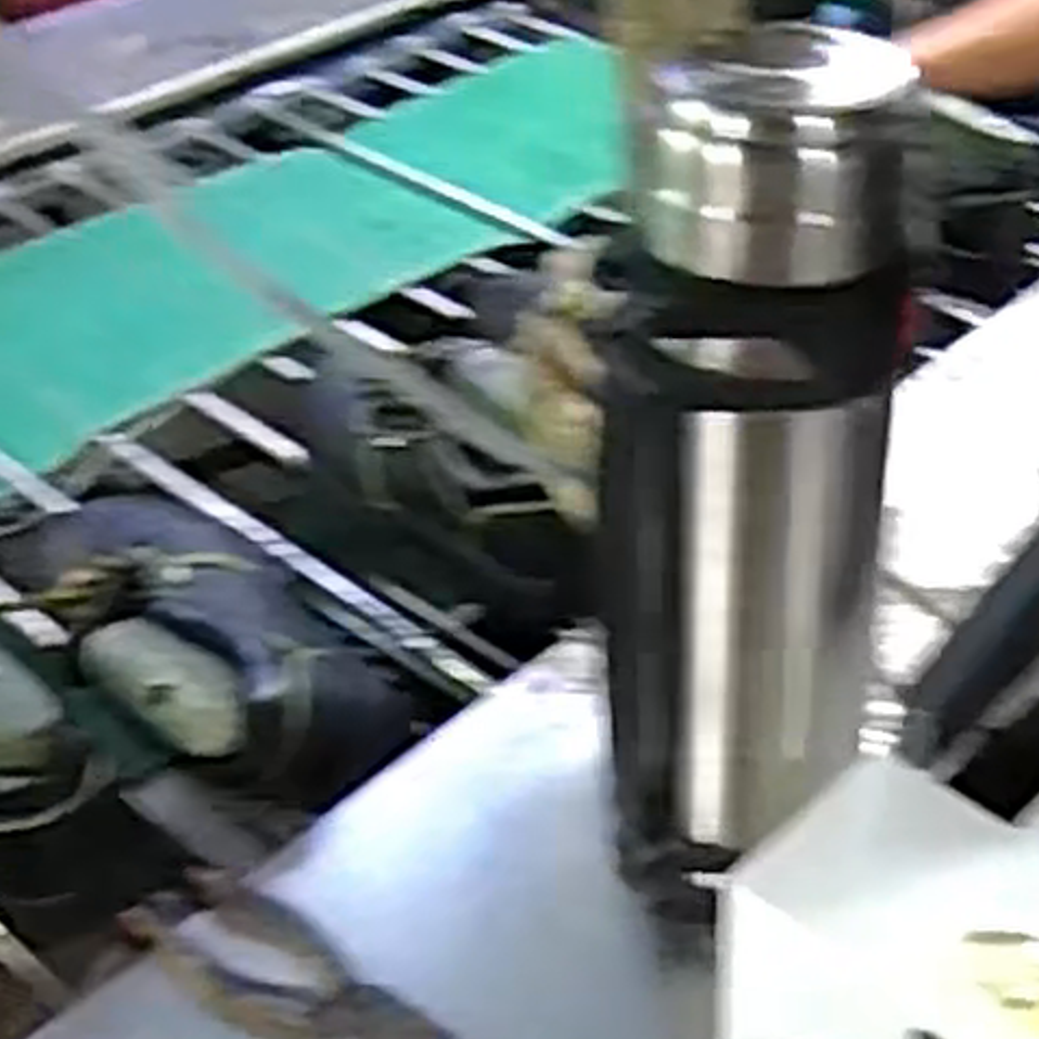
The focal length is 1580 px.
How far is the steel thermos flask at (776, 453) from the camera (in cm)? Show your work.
Edges: (788, 26), (698, 880)
True span ≈ 36.8 cm
Span in pixels = √((788 − 698)² + (880 − 26)²) = 859 px
Distance = focal length × true span ÷ span in pixels = 1580 × 36.8 ÷ 859 = 67.7 cm
